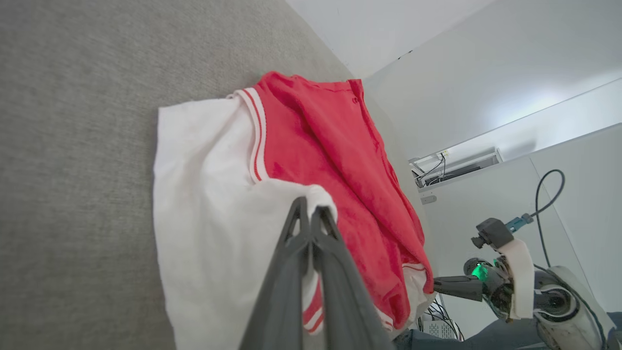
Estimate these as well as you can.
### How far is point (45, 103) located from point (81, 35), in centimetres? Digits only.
4.3

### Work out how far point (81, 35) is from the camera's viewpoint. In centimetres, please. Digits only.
11.4

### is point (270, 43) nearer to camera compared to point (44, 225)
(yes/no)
No.

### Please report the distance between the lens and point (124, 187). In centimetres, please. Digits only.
11.0

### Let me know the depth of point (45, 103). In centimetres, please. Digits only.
9.7

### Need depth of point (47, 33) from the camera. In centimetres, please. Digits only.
10.4

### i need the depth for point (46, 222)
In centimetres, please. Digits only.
8.8

